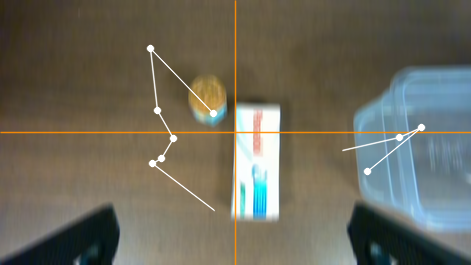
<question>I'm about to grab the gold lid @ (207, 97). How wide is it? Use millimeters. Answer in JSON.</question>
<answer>{"result_mm": 38}</answer>
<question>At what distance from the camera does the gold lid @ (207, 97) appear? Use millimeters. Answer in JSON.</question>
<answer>{"result_mm": 249}</answer>
